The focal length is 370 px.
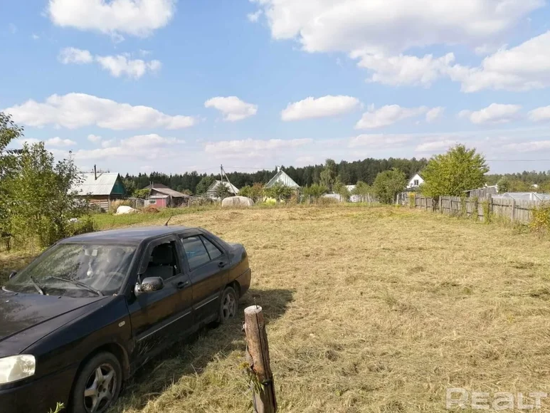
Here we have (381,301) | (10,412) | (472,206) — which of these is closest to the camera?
(10,412)

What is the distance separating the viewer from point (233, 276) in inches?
220

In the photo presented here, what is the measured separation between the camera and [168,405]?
3.30m

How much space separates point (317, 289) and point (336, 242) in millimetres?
6362

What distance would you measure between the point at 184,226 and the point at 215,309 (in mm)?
1292

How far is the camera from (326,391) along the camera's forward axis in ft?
11.4

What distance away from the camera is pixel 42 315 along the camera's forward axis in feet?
10.2

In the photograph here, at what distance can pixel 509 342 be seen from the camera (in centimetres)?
446

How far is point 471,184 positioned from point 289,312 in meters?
26.2

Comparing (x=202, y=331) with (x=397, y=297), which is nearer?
(x=202, y=331)

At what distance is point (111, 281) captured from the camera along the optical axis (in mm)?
3711

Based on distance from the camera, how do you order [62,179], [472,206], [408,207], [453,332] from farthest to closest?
1. [408,207]
2. [472,206]
3. [62,179]
4. [453,332]

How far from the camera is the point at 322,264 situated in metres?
9.75

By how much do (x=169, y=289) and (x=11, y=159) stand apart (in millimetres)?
6658

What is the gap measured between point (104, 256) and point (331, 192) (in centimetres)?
7673

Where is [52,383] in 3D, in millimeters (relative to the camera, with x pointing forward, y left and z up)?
(2717, 1646, -1307)

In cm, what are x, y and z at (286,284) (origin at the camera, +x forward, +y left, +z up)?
(783, -24, -166)

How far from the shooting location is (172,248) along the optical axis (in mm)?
4620

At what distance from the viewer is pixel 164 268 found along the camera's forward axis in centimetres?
440

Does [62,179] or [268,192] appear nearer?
[62,179]

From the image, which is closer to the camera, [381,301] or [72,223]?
[381,301]

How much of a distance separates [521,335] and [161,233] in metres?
4.74

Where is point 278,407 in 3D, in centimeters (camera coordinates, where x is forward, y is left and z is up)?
(323, -3, -176)
